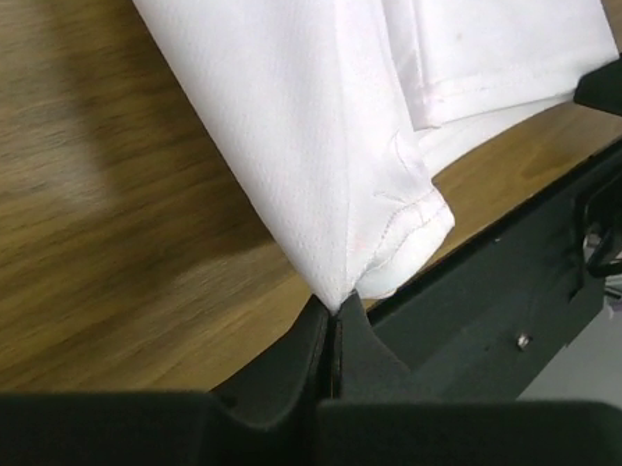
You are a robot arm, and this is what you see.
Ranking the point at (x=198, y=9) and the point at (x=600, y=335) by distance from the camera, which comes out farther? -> the point at (x=600, y=335)
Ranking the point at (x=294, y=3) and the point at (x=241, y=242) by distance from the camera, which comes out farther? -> the point at (x=241, y=242)
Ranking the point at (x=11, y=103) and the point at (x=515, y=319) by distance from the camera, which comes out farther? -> the point at (x=515, y=319)
